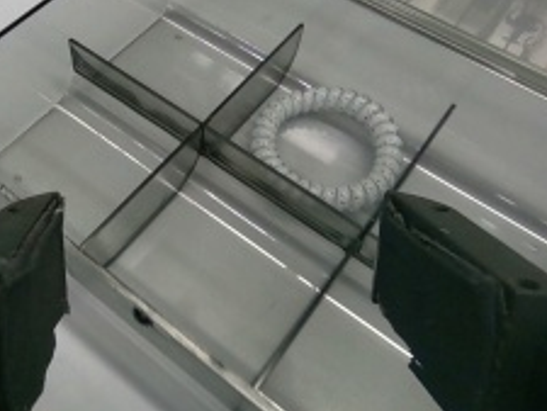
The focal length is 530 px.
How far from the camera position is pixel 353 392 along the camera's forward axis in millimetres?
158

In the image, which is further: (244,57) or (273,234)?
(244,57)

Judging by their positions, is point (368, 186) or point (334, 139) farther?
point (334, 139)

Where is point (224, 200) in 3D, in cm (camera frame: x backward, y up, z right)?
(-17.9, 0.2, -1.7)

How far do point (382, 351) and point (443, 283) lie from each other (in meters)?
0.086

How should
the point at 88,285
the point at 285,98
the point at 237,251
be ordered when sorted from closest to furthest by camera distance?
the point at 88,285 → the point at 237,251 → the point at 285,98

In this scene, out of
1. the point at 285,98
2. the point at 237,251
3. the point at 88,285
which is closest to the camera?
the point at 88,285

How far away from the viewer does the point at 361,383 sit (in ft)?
0.526

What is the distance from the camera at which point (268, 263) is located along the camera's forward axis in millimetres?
172

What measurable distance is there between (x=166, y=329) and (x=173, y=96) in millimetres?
110

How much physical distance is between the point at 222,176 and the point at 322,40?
8.1 centimetres

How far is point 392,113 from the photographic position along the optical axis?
21.1 cm

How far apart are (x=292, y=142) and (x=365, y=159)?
2.6cm

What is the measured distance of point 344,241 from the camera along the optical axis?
0.557 feet

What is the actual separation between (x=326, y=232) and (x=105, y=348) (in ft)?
0.252

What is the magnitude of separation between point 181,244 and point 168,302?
0.020m

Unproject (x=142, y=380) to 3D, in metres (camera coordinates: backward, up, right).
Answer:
(-0.150, -0.051, -0.038)

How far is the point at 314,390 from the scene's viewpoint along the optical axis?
0.515 ft

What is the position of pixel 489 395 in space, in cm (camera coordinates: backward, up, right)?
(-7.7, -2.5, 2.8)

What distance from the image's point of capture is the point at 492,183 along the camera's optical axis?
0.201m

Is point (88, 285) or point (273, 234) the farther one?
point (273, 234)

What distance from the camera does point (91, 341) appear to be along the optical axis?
0.502 ft

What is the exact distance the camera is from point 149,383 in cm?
15.1
